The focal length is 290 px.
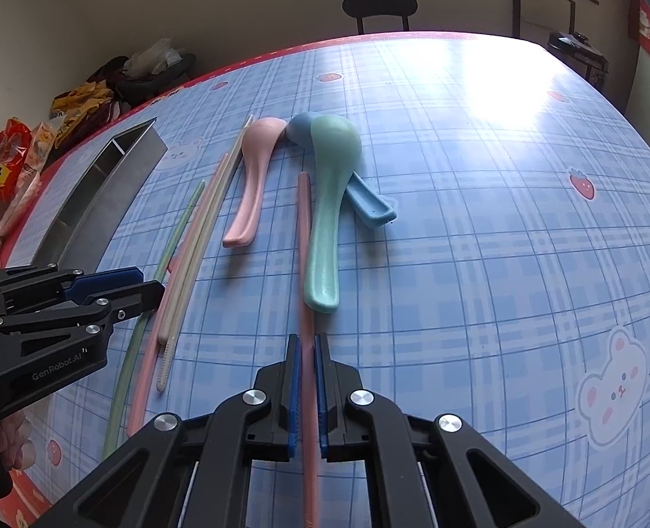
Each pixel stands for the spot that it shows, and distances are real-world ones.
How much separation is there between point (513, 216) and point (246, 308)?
0.535 ft

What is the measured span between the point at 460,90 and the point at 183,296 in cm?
29.5

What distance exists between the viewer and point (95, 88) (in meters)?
0.631

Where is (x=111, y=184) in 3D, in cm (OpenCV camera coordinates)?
(-19.4, -7.5, 20.4)

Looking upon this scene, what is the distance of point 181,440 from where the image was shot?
2.39 inches

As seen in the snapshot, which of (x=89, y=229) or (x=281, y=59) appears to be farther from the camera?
(x=281, y=59)

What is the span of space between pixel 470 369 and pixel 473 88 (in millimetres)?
260

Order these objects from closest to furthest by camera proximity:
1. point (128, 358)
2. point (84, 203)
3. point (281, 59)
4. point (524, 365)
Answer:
point (524, 365) → point (128, 358) → point (84, 203) → point (281, 59)

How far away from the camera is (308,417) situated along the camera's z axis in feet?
0.374

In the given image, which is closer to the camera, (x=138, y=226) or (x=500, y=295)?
(x=500, y=295)

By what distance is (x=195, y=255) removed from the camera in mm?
171

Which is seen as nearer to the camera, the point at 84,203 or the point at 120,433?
the point at 120,433

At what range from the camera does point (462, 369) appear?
0.365 feet

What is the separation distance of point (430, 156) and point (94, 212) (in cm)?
27.4

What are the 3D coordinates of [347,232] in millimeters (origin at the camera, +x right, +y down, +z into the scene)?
(13, -18, 161)

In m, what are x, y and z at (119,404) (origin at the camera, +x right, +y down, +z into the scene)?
(-0.127, 0.088, 0.130)

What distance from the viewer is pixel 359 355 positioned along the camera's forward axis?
0.125 metres

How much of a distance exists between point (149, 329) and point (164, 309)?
19 millimetres

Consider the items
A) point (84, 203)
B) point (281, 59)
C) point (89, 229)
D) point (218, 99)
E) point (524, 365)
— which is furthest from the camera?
point (281, 59)

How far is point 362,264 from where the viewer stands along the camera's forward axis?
0.149m

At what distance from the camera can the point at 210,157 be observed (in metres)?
0.236

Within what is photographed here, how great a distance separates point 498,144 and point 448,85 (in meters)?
0.103

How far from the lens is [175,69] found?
744 millimetres
